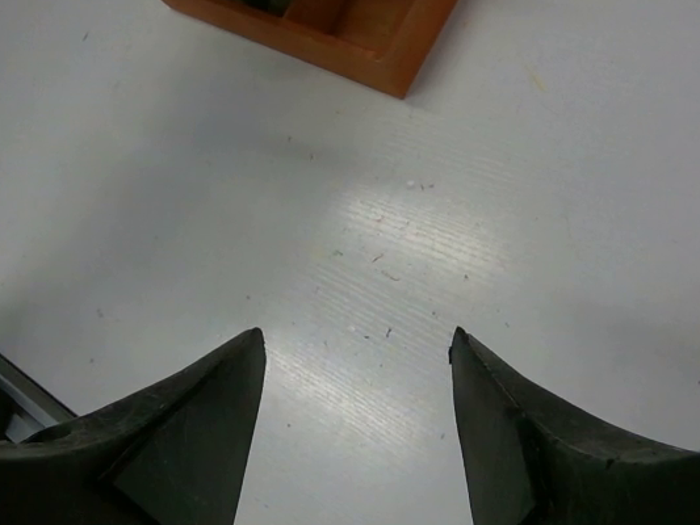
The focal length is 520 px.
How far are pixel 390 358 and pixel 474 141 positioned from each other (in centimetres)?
15.6

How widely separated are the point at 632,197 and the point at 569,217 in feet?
0.12

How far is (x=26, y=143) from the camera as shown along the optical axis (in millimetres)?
537

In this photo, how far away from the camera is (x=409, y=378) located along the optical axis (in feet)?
1.09

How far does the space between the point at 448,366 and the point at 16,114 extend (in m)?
0.52

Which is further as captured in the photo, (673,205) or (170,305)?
(170,305)

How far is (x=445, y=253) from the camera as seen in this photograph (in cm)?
33.8

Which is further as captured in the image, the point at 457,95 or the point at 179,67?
the point at 179,67

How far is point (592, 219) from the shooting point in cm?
30.5

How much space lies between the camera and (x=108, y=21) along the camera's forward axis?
1.709 feet

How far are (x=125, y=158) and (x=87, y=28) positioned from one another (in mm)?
162

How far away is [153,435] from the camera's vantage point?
7.7cm

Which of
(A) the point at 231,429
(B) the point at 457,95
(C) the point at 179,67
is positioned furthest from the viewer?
(C) the point at 179,67

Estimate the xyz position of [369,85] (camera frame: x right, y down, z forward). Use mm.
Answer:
(15, -131, 386)

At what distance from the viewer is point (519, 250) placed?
319mm

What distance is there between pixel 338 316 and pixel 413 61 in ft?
0.60

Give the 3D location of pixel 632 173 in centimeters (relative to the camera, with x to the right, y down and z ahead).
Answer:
(16.9, -5.3, 30.1)

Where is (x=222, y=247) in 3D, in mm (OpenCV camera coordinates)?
(-100, -12, 413)

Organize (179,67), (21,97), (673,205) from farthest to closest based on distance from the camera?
(21,97), (179,67), (673,205)

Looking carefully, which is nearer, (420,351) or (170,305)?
(420,351)

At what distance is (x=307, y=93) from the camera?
0.41 metres

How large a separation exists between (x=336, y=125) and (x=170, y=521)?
342 mm

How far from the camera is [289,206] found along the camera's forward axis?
15.54 inches
